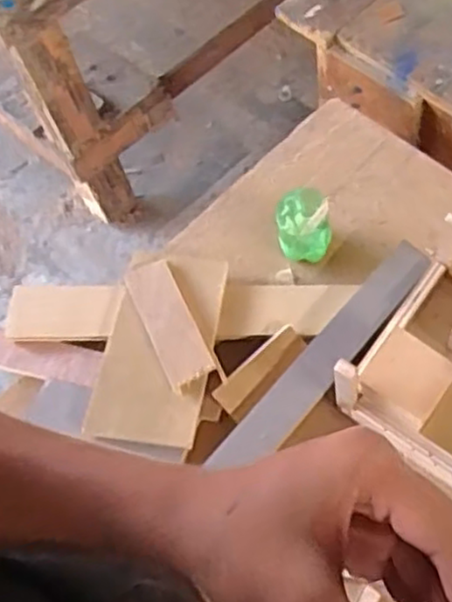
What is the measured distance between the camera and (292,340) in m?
0.70

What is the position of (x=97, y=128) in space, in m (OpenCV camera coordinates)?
(-0.253, -0.358, 1.481)

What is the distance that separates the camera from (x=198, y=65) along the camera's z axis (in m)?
1.60

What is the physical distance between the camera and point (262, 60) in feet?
5.99

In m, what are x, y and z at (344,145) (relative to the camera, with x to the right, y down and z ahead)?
(0.143, -0.188, 0.820)

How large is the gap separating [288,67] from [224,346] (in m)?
1.27

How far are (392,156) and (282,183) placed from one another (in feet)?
0.44

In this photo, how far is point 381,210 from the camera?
30.43 inches

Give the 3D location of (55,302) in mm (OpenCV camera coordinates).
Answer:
(-169, -1, 764)

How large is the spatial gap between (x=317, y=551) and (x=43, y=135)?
1383 millimetres

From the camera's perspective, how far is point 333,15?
0.88m

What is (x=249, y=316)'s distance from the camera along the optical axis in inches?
28.68

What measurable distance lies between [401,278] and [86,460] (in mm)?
460

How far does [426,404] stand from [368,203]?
0.27 m

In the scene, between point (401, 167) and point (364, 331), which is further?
point (401, 167)

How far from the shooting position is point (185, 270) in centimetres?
75.4

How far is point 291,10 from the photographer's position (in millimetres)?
915

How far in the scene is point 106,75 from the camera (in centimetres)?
158.5

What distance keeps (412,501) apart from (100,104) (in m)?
1.41
